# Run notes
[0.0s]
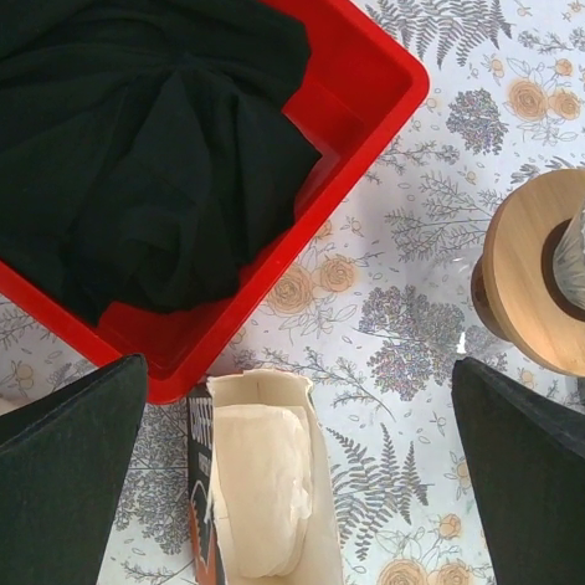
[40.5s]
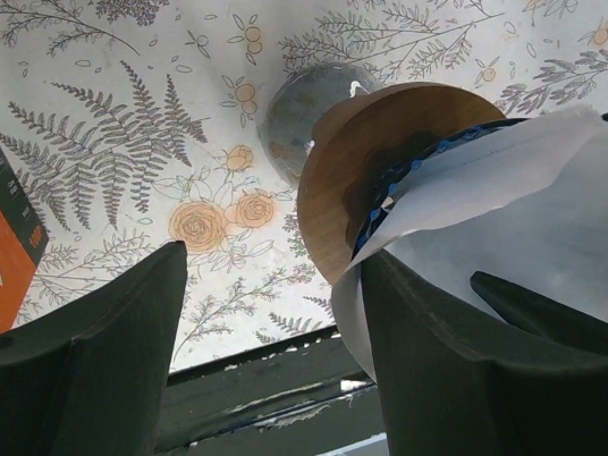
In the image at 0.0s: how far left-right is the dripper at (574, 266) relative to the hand right 132mm
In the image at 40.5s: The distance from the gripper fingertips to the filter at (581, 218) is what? 95mm
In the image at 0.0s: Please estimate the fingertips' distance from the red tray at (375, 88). 311mm
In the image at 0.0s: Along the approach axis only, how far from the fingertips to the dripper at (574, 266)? 97mm
